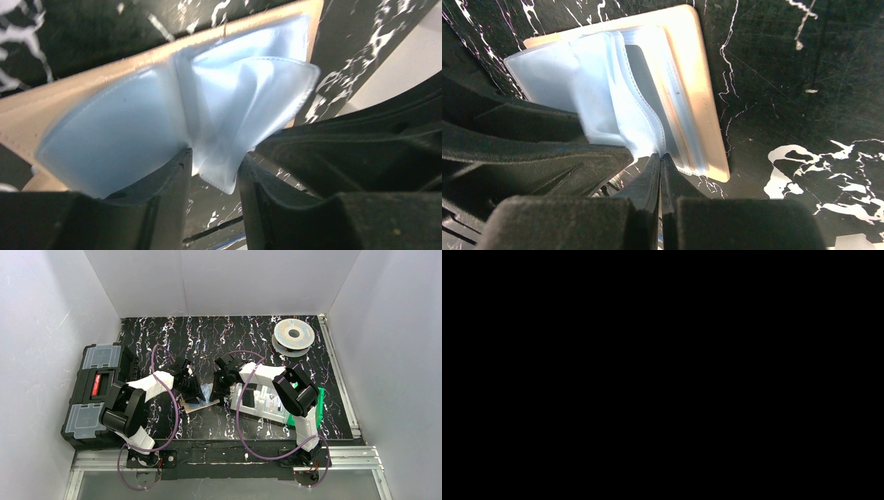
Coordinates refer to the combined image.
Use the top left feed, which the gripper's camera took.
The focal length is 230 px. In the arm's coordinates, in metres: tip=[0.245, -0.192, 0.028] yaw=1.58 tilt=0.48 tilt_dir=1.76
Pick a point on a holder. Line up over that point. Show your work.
Holder: at (52, 101)
Going straight down, the gripper lands at: (213, 154)
Offset right in the image ≈ -0.066 m
Offset up in the image ≈ 0.064 m
Image right, in the arm's axes = (cos(yaw), sin(yaw)) = (cos(1.58), sin(1.58)) = (-0.009, 1.000)
Image up, in the arm's axes = (-sin(yaw), cos(yaw)) = (-1.000, -0.009)
Move = offset right × image right + offset up × image up = -0.066 × (-0.009, 1.000) + 0.064 × (-1.000, -0.009) = (-0.063, -0.067) m
New position = tip + move = (0.245, -0.192) + (-0.063, -0.067) = (0.182, -0.259) m
Length of the move = √((-0.063)² + (-0.067)²) = 0.092 m
Lined up to begin with (within 0.02 m)? 0.092 ≥ 0.02, so no
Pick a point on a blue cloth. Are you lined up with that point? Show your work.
Blue cloth: at (235, 93)
Going straight down, the gripper lands at: (213, 154)
Offset right in the image ≈ 0.013 m
Offset up in the image ≈ 0.045 m
Image right, in the arm's axes = (cos(yaw), sin(yaw)) = (cos(1.58), sin(1.58)) = (-0.009, 1.000)
Image up, in the arm's axes = (-sin(yaw), cos(yaw)) = (-1.000, -0.009)
Move = offset right × image right + offset up × image up = 0.013 × (-0.009, 1.000) + 0.045 × (-1.000, -0.009) = (-0.045, 0.013) m
New position = tip + move = (0.245, -0.192) + (-0.045, 0.013) = (0.200, -0.179) m
Length of the move = √((-0.045)² + 0.013²) = 0.047 m
Lined up (within 0.02 m)? 0.047 ≥ 0.02, so no
